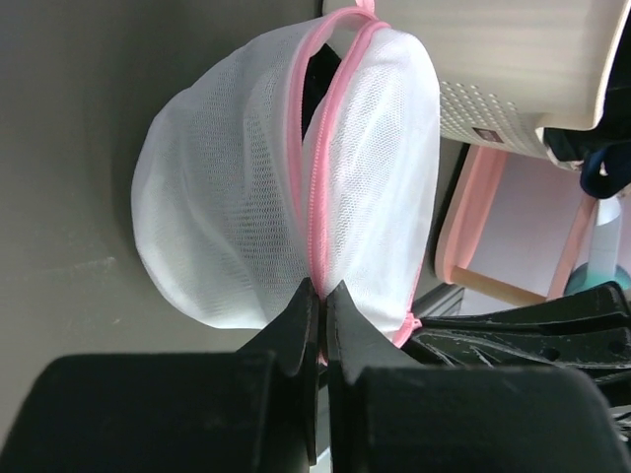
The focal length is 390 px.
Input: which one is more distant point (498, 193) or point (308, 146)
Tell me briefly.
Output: That's point (498, 193).
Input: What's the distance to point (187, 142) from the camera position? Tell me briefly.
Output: Approximately 7.1 in.
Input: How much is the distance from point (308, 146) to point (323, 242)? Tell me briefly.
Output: Just about 1.3 in.
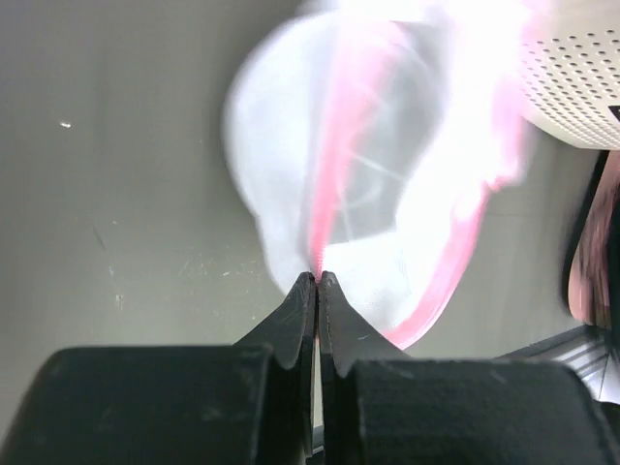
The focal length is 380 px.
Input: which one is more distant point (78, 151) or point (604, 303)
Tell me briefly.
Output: That's point (604, 303).
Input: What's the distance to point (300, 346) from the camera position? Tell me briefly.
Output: Approximately 3.1 in.
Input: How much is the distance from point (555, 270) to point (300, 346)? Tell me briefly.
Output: Just about 21.7 in.
